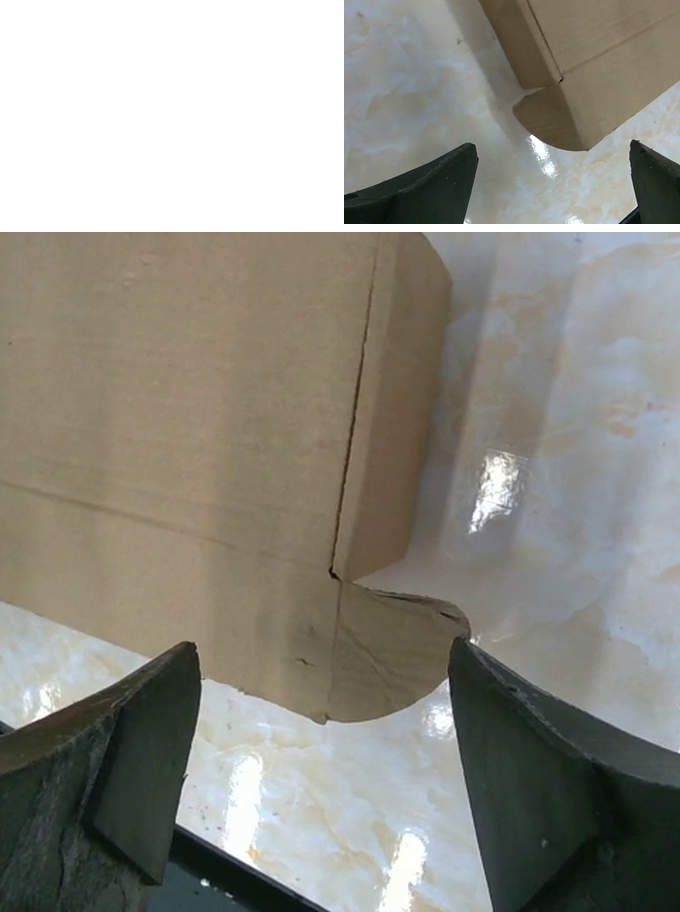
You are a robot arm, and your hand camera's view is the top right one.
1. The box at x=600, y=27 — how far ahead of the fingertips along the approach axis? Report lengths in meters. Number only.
0.065
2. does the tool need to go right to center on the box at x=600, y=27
Yes
